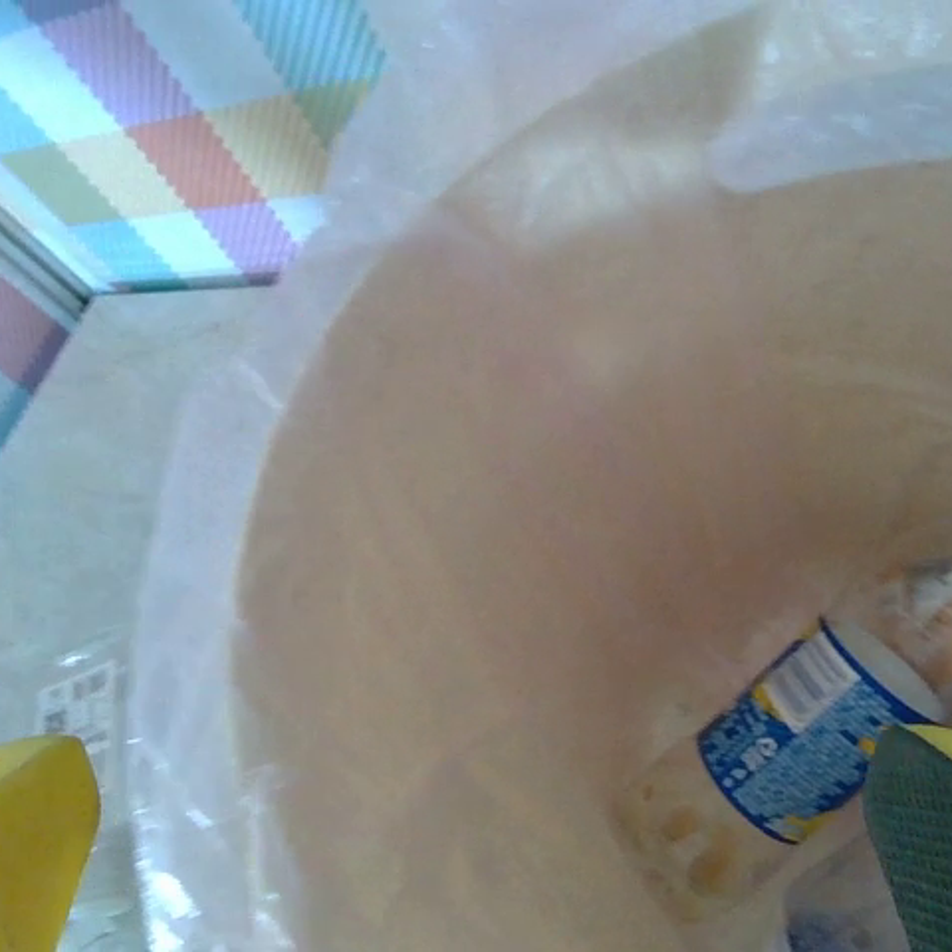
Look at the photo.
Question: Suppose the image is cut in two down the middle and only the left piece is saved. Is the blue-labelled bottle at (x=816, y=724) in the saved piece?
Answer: No

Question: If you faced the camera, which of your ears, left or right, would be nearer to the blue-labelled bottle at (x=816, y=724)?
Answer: Left

